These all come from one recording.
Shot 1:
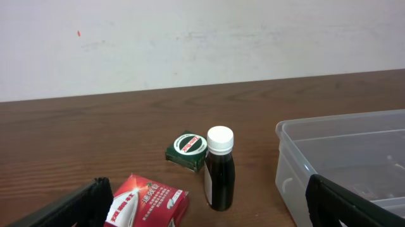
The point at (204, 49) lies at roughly 22.1 inches from the camera.
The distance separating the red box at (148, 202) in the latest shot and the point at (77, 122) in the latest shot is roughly 13.2 inches.
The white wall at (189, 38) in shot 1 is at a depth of 21.2 inches.
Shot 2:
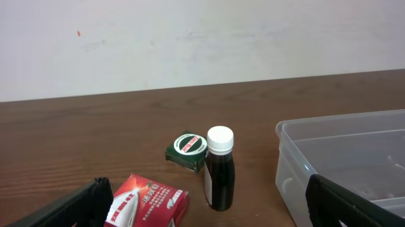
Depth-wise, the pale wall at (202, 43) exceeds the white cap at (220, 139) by 12.9 inches.
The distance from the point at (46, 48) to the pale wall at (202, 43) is 15.4 inches.
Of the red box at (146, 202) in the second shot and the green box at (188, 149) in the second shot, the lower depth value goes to the red box.
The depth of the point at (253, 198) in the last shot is 11.2 inches.
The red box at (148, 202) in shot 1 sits 9.6 inches from the camera.
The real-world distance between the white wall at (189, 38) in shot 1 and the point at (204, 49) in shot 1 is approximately 2.0 inches.
